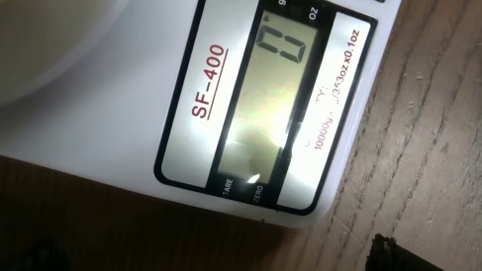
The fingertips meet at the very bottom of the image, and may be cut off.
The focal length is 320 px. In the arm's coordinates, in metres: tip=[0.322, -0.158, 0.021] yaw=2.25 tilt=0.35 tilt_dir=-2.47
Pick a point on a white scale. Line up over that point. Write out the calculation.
White scale: at (201, 115)
Where the gripper would land: (217, 223)
Gap right in the image ~ -0.004 m
Gap up in the image ~ 0.042 m
Image right, in the arm's axes = (cos(yaw), sin(yaw)) = (cos(2.25), sin(2.25)) = (-0.628, 0.778)
Image up, in the arm's axes = (-sin(yaw), cos(yaw)) = (-0.778, -0.628)
Move = gap right * image right + gap up * image up = -0.004 * (-0.628, 0.778) + 0.042 * (-0.778, -0.628) = (-0.030, -0.029) m
New position = tip + move = (0.322, -0.158) + (-0.030, -0.029) = (0.292, -0.187) m
Distance to move = sqrt((-0.030)**2 + (-0.029)**2) = 0.042 m
Lined up before the move (within 0.02 m)? 0.042 >= 0.02, so no
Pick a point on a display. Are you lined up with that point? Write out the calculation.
Display: at (284, 41)
Where the gripper would land: (217, 223)
Gap right in the image ~ 0.021 m
Gap up in the image ~ 0.066 m
Image right, in the arm's axes = (cos(yaw), sin(yaw)) = (cos(2.25), sin(2.25)) = (-0.628, 0.778)
Image up, in the arm's axes = (-sin(yaw), cos(yaw)) = (-0.778, -0.628)
Move = gap right * image right + gap up * image up = 0.021 * (-0.628, 0.778) + 0.066 * (-0.778, -0.628) = (-0.065, -0.025) m
New position = tip + move = (0.322, -0.158) + (-0.065, -0.025) = (0.257, -0.183) m
Distance to move = sqrt((-0.065)**2 + (-0.025)**2) = 0.070 m
Lined up (within 0.02 m)? 0.070 >= 0.02, so no
